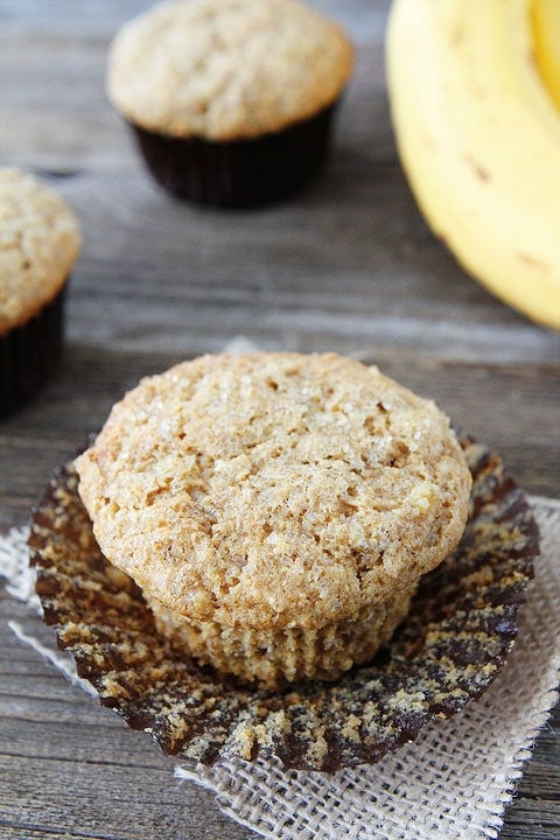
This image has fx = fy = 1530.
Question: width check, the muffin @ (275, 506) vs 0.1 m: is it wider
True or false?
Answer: false

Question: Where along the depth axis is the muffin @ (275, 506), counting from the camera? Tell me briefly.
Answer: 0.287 m.

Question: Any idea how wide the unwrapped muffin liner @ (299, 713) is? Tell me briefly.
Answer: 0.089 m, roughly.

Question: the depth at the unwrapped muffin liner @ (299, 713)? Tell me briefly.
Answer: Depth: 0.291 m.

